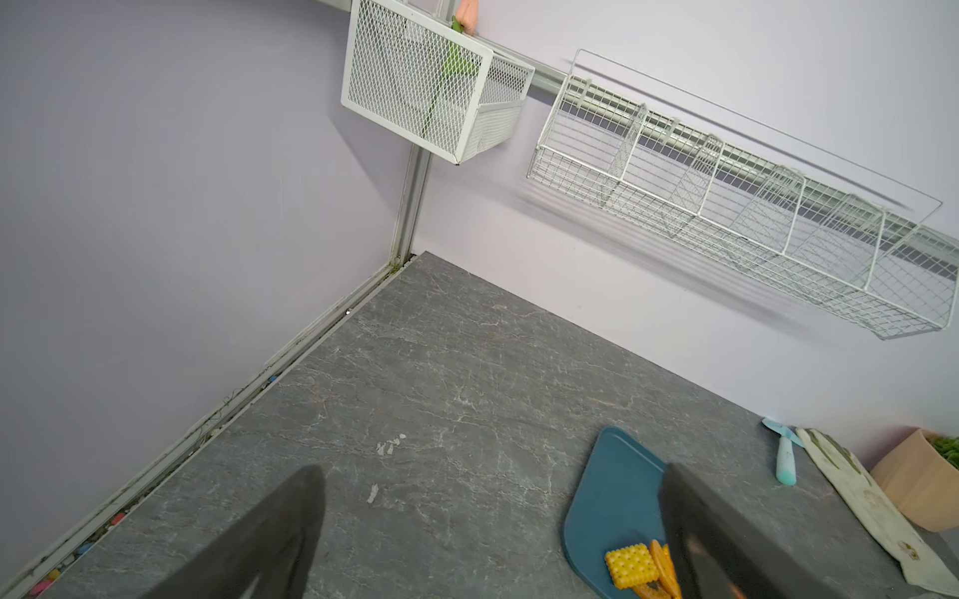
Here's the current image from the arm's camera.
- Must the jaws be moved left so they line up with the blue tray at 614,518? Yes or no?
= no
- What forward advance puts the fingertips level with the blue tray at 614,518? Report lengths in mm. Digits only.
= 189
